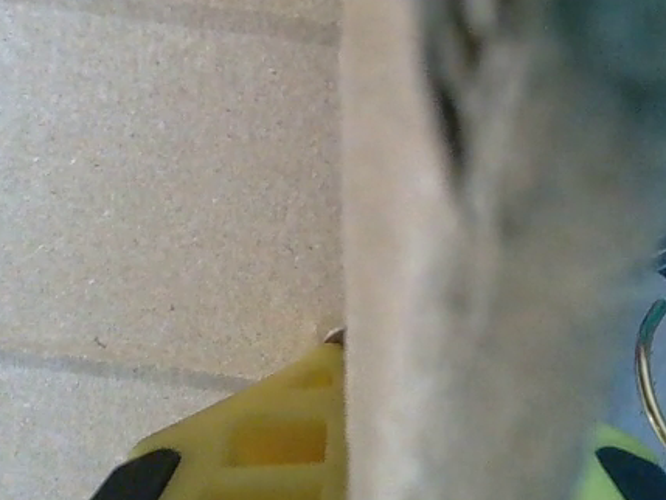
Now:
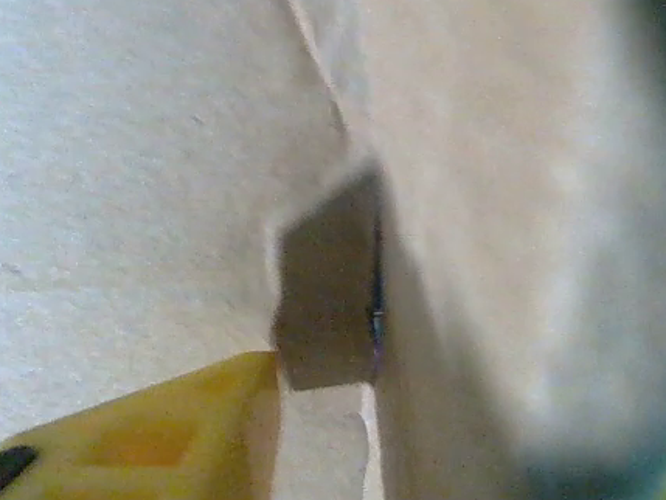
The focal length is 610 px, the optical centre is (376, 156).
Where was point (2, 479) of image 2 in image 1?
on the gripper
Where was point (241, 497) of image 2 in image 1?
on the gripper
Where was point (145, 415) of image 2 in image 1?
on the gripper
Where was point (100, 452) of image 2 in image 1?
on the gripper
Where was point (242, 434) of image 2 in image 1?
on the gripper
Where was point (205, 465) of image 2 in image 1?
on the gripper
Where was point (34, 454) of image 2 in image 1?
on the gripper
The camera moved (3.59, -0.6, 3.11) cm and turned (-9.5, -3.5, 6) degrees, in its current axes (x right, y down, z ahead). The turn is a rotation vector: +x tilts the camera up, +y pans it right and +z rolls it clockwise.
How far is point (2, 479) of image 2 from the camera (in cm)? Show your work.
In image 1: it moves with the camera, so can't triangulate
Estimated depth ≈ 5.9 cm
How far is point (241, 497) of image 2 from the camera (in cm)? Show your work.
In image 1: it moves with the camera, so can't triangulate
Estimated depth ≈ 7.2 cm
